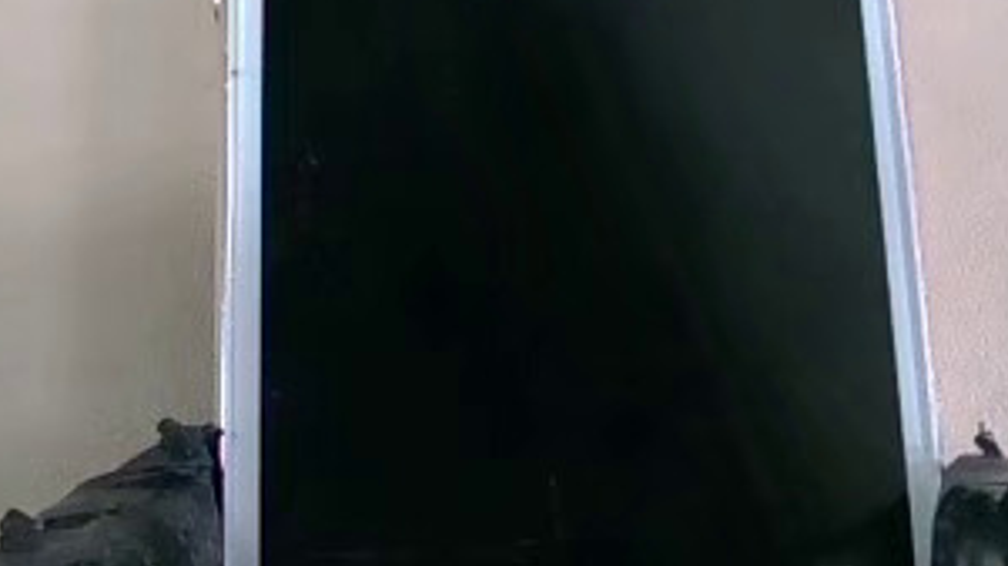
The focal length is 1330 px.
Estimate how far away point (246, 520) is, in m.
0.096
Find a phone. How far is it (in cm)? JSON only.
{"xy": [567, 306], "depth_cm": 10.1}
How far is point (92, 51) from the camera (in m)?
0.118
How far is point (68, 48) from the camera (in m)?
0.118
